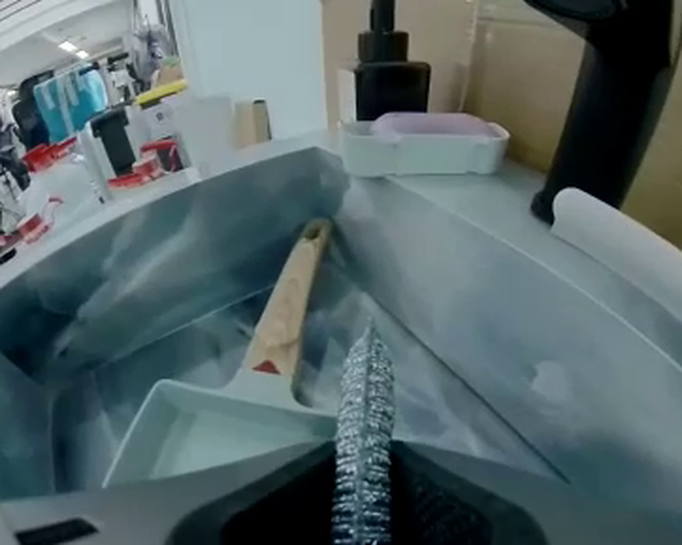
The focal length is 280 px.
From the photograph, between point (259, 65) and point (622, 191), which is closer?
point (622, 191)

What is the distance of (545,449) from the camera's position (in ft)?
0.475

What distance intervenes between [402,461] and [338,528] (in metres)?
0.030

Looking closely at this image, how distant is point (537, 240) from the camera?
0.415 ft

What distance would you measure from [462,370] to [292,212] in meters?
0.209

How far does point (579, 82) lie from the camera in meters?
0.100

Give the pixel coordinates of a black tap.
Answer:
(609, 4)

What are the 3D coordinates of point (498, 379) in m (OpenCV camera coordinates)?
(0.107, 0.072, 0.167)

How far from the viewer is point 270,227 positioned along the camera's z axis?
27.1 cm

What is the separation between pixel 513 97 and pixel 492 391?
0.246m

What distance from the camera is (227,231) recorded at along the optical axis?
248mm

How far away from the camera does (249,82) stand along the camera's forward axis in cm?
75.8

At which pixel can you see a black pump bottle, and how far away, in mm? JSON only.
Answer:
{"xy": [377, 49], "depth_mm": 212}

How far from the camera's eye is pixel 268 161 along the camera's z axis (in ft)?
0.776

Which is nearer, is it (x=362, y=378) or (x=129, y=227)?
(x=362, y=378)

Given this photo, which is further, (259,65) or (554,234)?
(259,65)

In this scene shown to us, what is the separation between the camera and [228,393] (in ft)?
0.578

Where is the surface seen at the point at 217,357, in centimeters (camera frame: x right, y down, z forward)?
(-11.2, 7.4, 24.0)

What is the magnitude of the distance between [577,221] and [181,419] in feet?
0.947
